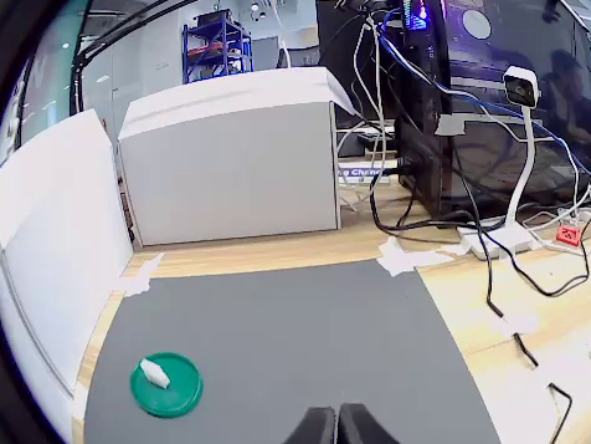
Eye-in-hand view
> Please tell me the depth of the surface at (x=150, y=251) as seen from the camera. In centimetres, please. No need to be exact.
around 53 cm
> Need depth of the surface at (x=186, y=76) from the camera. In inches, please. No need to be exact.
around 148 in
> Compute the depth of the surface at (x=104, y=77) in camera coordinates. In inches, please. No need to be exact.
around 115 in
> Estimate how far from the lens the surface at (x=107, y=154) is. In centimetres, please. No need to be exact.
around 45 cm
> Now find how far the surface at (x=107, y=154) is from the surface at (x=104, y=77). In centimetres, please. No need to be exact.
around 358 cm
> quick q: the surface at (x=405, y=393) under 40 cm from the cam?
yep
